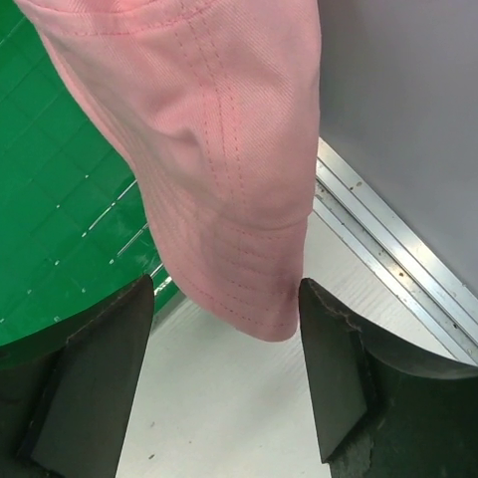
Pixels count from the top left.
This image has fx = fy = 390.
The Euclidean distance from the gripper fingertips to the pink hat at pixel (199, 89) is 2.8 inches.
